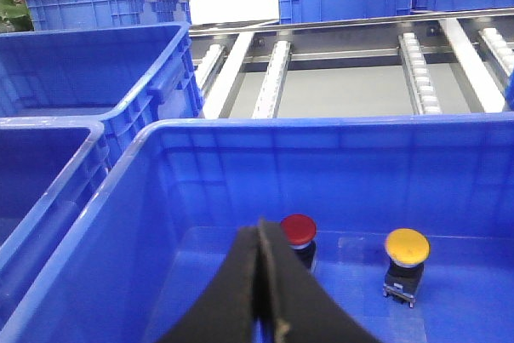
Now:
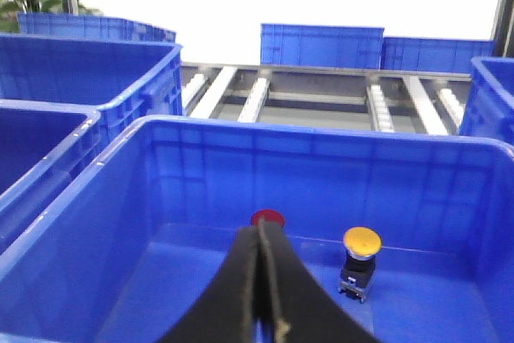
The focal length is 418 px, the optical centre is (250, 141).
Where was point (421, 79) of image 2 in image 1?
[460, 19]
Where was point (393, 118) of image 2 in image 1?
[431, 70]
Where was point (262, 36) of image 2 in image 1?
out of view
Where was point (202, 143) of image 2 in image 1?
[216, 146]
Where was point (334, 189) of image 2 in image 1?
[369, 182]
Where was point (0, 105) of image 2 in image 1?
[2, 126]
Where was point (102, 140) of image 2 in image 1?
[111, 151]
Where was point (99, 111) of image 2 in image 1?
[103, 122]
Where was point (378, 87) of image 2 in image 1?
[411, 35]
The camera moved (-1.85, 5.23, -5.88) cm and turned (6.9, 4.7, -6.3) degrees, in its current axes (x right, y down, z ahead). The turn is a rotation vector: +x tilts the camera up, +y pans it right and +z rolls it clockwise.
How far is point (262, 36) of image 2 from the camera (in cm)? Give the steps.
In image 1: out of view, so can't triangulate
Depth ≈ 152.1 cm
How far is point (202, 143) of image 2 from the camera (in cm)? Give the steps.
In image 1: (216, 146)
Lens distortion: small
With the camera's turn undone = (216, 146) rotated by (-6.9, -4.7, 6.3) degrees = (178, 191)
Disparity in y = 191 - 143 = 48 px
Pixels from centre = 191 - 141 = 50 px
Depth = (focal length · move down - pixels from centre · move ahead) / disparity = (418 · 5.23 - 50 · (-5.88)) / 48 = (2186.14 - (-294)) / 48 = 2480.14 / 48 = 51.7 cm
